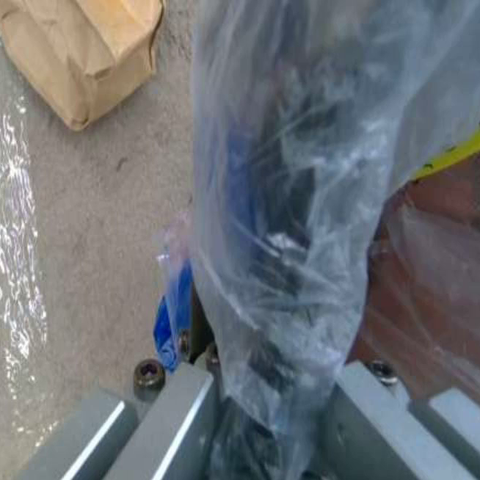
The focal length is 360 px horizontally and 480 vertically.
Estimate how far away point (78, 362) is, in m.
0.369
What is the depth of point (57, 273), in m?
0.360
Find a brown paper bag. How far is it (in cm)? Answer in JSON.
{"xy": [84, 52], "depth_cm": 29.8}
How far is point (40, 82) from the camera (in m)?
0.331
